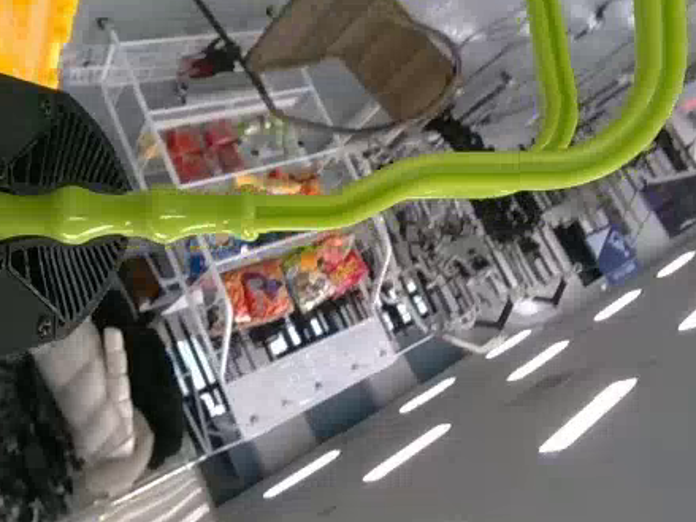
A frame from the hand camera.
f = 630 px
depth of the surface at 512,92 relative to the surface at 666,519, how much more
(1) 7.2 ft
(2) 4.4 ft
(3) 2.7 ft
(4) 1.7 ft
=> 1
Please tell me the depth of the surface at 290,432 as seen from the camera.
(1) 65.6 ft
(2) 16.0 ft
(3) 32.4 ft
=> 3
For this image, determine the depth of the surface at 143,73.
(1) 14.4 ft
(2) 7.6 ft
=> 2
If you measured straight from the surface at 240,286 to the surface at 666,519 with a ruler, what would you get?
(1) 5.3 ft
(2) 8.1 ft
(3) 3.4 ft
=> 2
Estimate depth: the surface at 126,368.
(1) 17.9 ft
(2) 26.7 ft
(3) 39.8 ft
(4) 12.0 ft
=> 4
